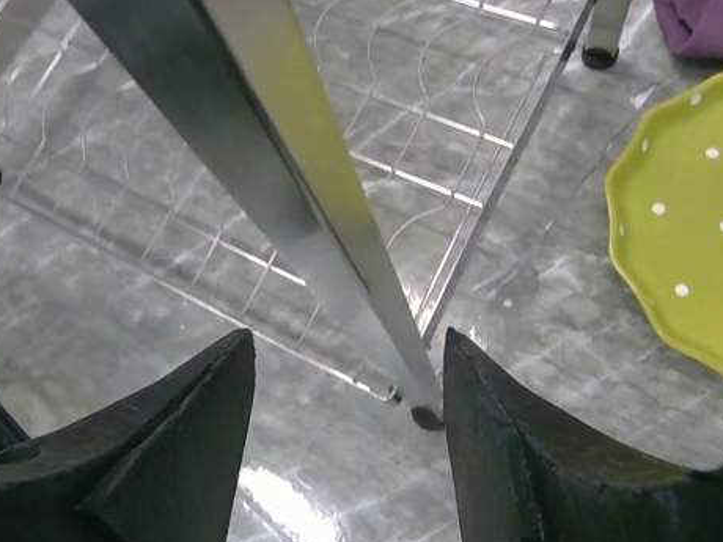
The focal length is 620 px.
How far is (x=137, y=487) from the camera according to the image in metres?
0.08

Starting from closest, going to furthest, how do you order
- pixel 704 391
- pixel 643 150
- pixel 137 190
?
pixel 704 391 < pixel 643 150 < pixel 137 190

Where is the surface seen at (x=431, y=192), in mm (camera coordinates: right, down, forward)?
(45, -51, 402)

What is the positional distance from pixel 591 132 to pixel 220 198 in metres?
0.25

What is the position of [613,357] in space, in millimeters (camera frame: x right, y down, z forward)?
(143, 49, 349)

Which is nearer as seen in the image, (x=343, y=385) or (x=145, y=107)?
(x=343, y=385)

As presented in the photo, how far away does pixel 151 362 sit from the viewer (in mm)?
403

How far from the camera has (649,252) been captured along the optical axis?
355 millimetres

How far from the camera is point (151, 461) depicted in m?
0.08

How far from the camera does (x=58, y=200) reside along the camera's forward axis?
1.500 feet

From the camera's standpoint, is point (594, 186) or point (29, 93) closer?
point (594, 186)

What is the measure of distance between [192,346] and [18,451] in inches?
12.96

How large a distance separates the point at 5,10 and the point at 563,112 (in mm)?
389

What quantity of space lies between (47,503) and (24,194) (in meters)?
0.47

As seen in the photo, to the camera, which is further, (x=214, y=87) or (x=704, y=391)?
(x=704, y=391)

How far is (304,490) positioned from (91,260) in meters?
0.22

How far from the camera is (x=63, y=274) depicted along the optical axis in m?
0.44

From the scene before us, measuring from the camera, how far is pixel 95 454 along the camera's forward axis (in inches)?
2.98

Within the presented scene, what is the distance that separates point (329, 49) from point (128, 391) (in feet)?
0.91

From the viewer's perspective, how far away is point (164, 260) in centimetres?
42.5

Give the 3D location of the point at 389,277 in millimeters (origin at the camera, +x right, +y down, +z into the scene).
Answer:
(6, 1, 128)

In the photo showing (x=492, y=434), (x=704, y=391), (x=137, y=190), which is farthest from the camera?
(x=137, y=190)

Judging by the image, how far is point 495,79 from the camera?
1.374 feet
